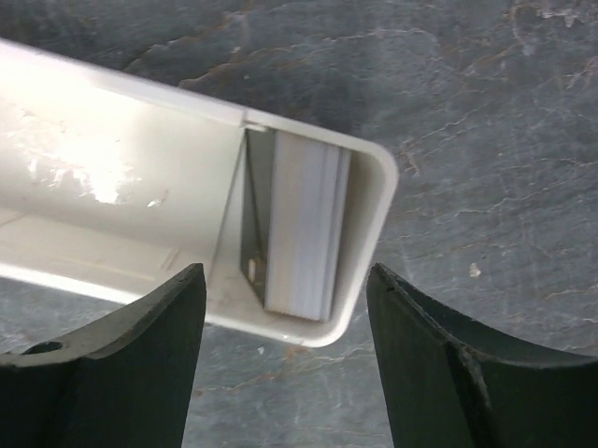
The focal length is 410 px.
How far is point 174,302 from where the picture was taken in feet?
0.345

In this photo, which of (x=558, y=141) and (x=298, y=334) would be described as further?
(x=558, y=141)

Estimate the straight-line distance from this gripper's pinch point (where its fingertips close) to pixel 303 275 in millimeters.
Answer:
42

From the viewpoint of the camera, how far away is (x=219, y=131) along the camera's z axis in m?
0.218

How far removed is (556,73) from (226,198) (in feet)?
0.646

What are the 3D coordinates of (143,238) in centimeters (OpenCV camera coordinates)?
(-9.0, 0.8, 23.1)

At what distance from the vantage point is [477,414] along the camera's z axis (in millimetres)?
63

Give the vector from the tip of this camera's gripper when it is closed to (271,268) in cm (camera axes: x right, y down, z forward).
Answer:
(-0.8, 0.3, 3.9)

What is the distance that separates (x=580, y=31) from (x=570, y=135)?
56 mm

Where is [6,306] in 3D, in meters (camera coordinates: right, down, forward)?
(-0.180, 0.051, 0.242)

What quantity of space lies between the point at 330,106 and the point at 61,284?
0.523 ft

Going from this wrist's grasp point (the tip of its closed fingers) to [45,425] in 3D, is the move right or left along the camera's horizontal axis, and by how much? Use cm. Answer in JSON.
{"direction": "left", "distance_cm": 3.1}

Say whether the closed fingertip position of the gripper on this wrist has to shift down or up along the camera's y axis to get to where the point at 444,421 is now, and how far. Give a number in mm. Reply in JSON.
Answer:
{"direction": "down", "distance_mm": 20}

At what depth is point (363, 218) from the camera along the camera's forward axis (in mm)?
186

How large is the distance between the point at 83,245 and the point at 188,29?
0.125 meters

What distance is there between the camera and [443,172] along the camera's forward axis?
0.237 meters

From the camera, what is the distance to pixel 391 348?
11.4 cm

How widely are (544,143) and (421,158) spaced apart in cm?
7.3

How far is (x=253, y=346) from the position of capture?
26.0 cm

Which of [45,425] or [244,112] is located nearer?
[45,425]

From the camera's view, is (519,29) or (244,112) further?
(519,29)

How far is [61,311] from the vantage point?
0.245 m

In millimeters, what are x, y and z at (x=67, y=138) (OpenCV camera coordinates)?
(-124, -46, 213)

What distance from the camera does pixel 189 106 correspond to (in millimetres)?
158

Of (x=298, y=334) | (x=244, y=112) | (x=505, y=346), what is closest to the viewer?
(x=505, y=346)

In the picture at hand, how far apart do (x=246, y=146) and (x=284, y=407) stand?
17.7 cm

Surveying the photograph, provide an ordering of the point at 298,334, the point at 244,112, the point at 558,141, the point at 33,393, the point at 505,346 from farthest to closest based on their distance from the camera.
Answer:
1. the point at 558,141
2. the point at 298,334
3. the point at 244,112
4. the point at 505,346
5. the point at 33,393
